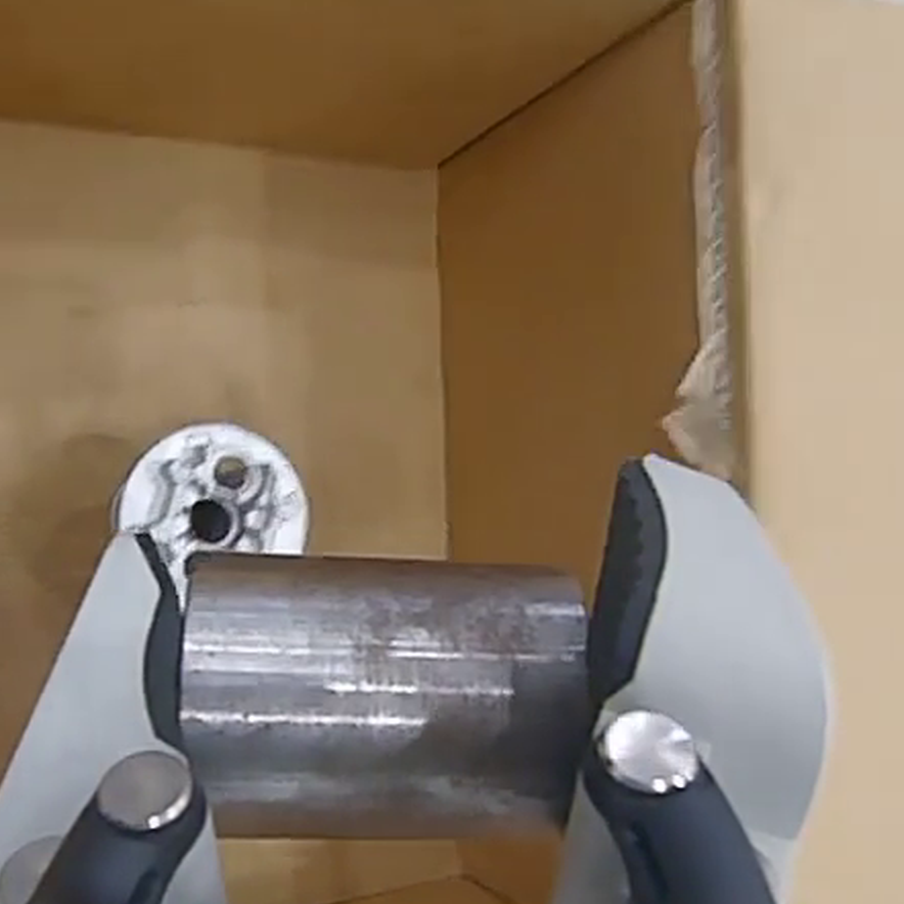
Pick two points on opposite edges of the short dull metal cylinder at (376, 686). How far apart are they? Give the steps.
Actual size ≈ 3.2 cm
Endpoints: (373, 838), (380, 558)
Apparent size = √((380 − 373)² + (838 − 558)²) = 280 px
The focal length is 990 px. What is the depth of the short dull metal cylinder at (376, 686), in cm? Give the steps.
Depth = focal length × actual size ÷ apparent size = 990 × 3.2 ÷ 280 = 11.3 cm
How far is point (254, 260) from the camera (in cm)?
35.9
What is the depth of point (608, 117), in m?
0.288
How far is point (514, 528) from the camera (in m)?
0.342
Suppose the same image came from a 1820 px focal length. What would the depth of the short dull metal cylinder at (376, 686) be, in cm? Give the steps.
Depth = focal length × actual size ÷ apparent size = 1820 × 3.2 ÷ 280 = 20.8 cm
